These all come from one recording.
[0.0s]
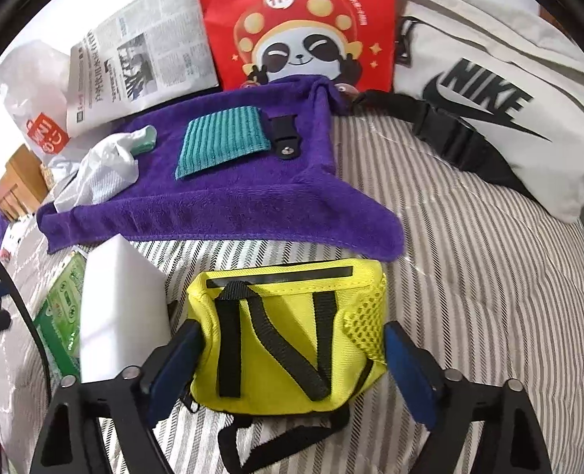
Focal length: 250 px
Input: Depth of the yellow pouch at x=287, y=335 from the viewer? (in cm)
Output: 10.7 cm or so.
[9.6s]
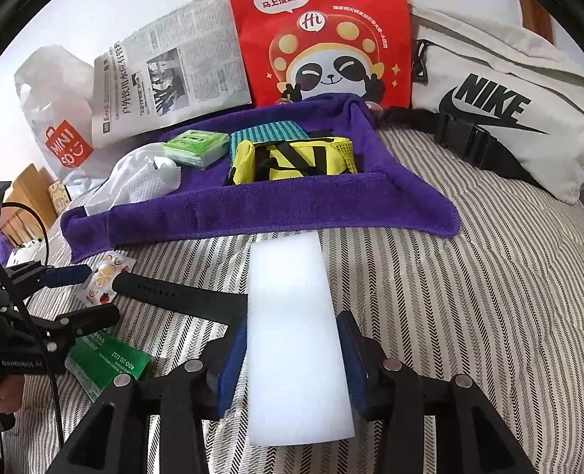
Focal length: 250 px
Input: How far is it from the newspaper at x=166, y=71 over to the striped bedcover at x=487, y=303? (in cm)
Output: Roughly 46.1 cm.
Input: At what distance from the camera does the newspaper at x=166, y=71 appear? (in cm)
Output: Roughly 28.0 cm.
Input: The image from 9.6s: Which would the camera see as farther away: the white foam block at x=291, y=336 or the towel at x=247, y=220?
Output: My answer is the towel.
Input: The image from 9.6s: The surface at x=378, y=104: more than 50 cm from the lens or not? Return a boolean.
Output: False
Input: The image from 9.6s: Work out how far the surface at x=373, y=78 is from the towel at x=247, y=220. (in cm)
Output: approx 26.5 cm
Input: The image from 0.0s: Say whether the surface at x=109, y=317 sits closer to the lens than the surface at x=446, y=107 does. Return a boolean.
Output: True
